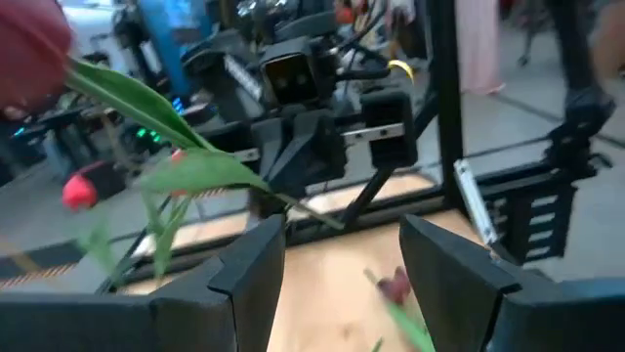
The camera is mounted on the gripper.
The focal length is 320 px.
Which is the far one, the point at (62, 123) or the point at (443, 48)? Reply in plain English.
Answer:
Probably the point at (62, 123).
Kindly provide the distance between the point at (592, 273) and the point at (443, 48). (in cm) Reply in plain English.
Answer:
~149 cm
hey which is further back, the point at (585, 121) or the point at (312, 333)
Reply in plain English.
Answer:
Looks like the point at (585, 121).
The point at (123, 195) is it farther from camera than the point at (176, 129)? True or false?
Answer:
true
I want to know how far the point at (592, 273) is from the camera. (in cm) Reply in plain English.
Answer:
The depth is 138 cm.
